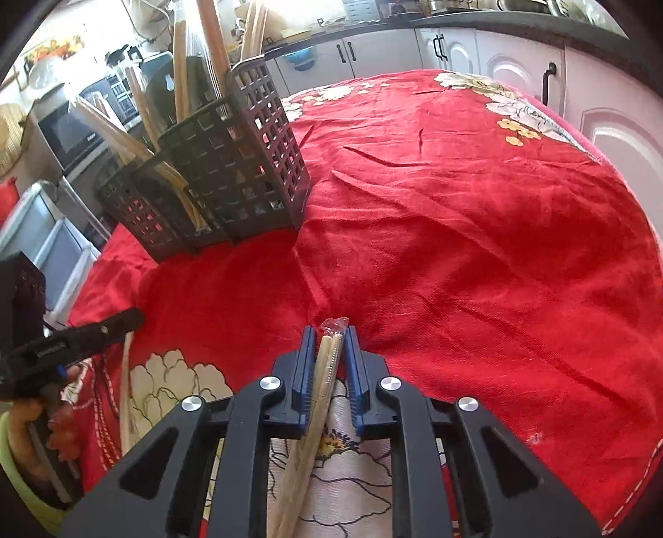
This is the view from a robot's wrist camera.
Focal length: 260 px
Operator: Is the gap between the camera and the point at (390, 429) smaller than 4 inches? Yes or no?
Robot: yes
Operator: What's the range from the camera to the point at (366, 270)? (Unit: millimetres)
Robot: 134 millimetres
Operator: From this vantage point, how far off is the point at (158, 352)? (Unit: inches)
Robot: 5.8 inches
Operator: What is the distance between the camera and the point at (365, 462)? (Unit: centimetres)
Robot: 8.2 centimetres
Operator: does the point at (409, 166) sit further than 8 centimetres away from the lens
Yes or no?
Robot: yes
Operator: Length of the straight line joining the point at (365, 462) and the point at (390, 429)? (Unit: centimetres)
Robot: 3.4 centimetres
